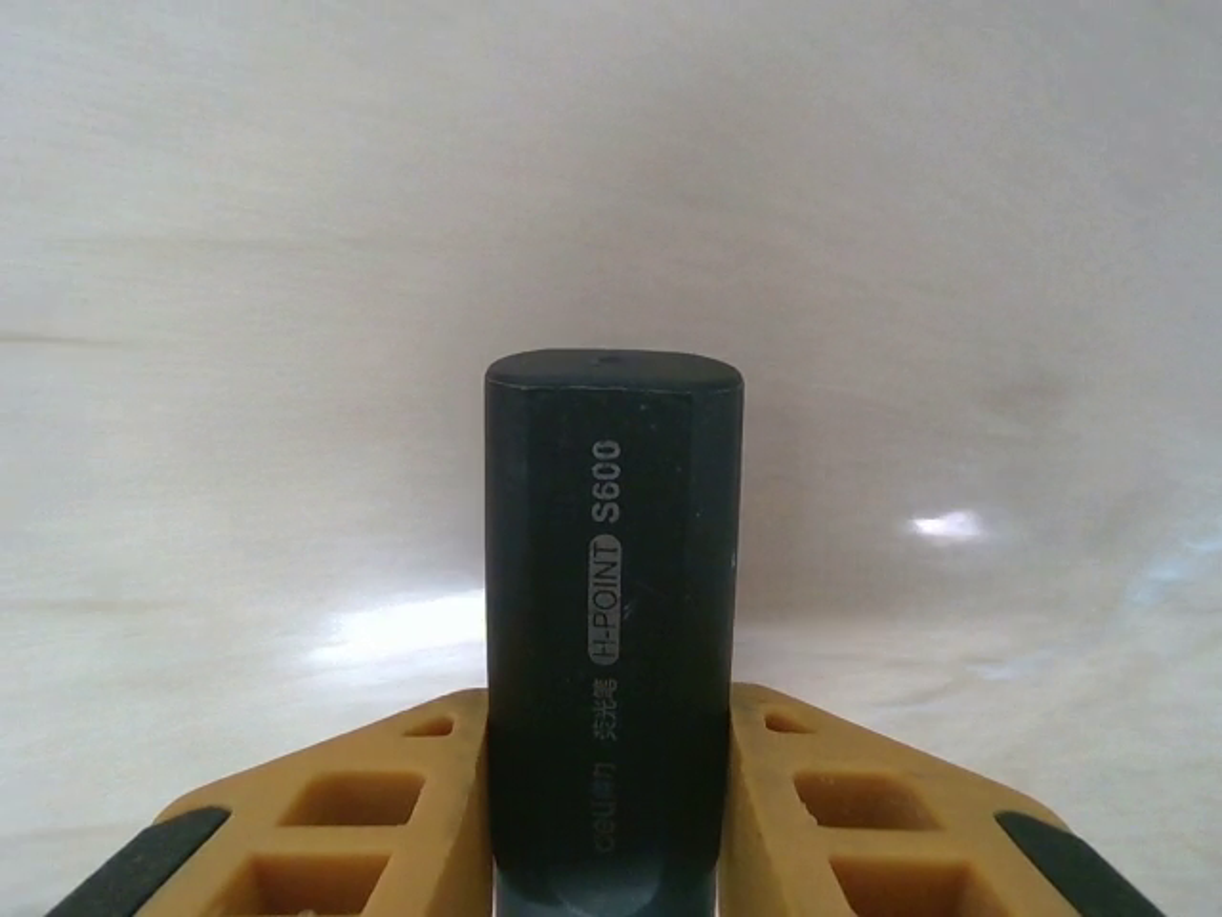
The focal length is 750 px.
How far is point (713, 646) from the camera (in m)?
0.077
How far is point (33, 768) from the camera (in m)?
0.134
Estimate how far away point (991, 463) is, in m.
0.096
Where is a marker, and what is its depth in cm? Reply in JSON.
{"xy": [611, 554], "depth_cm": 7.3}
